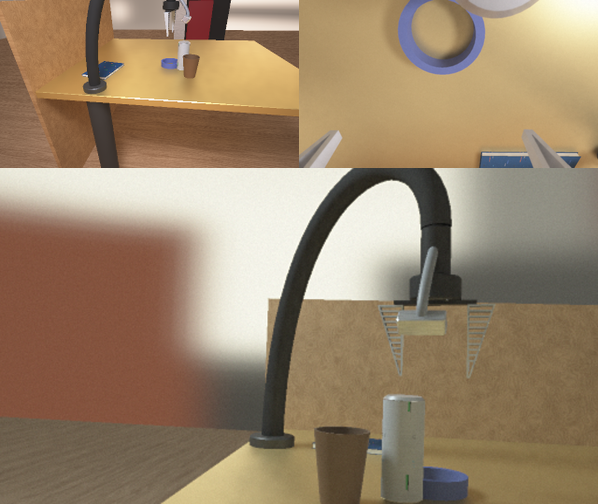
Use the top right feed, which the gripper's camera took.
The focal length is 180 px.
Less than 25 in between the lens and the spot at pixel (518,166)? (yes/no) Yes
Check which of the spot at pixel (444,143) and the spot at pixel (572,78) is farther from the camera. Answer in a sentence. Of the spot at pixel (444,143) and the spot at pixel (572,78), the more remote from the camera is the spot at pixel (444,143).
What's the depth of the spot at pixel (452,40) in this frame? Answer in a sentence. The spot at pixel (452,40) lies at roughly 8.8 in from the camera.
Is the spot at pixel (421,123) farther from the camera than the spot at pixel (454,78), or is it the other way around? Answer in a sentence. Between the spot at pixel (421,123) and the spot at pixel (454,78), the greater distance from the camera belongs to the spot at pixel (421,123).
